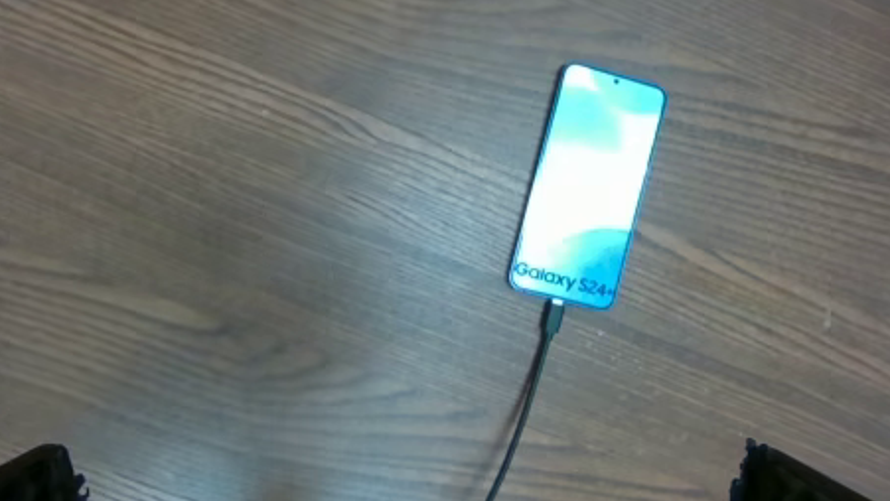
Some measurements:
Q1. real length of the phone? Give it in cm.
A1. 15.5 centimetres

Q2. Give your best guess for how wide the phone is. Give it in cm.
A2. 7.3 centimetres

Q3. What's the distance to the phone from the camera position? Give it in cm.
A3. 43.1 centimetres

